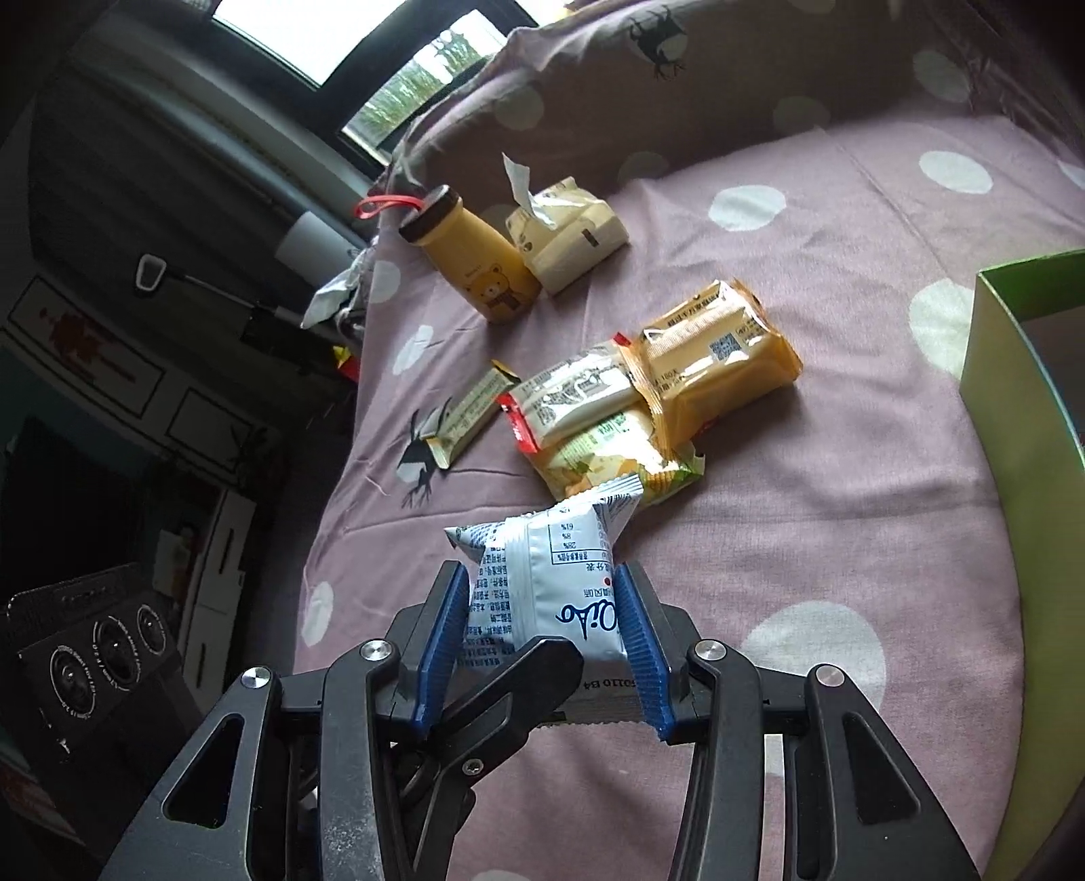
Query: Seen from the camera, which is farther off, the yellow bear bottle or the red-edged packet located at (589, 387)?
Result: the yellow bear bottle
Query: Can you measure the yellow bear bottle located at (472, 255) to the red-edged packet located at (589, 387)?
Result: approx. 0.18 meters
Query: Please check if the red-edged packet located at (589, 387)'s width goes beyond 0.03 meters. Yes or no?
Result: yes
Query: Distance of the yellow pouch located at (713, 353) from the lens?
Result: approx. 0.19 meters
